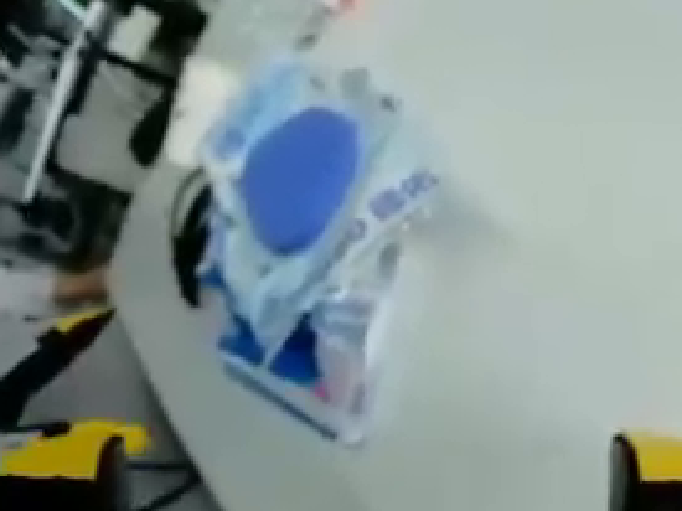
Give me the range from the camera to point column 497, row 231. roughly 198 millimeters
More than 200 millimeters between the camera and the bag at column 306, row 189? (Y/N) Y
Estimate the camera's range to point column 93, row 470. roughly 90 millimeters
